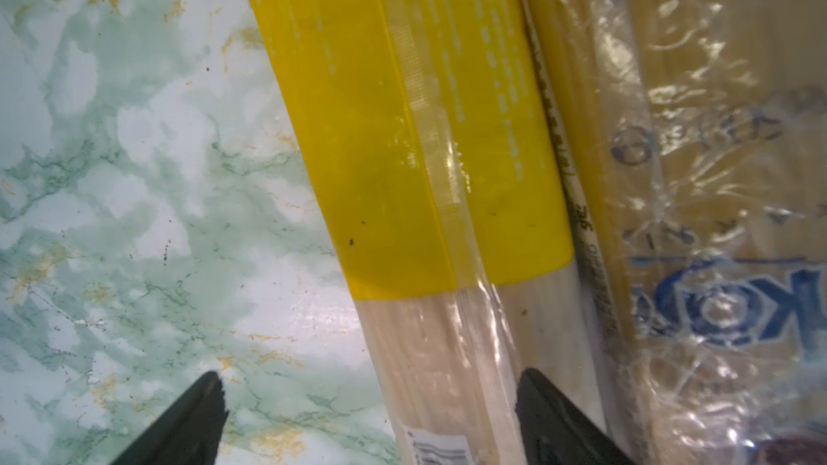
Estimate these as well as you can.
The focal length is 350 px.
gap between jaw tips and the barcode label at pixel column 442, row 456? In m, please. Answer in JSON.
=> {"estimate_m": 0.049}
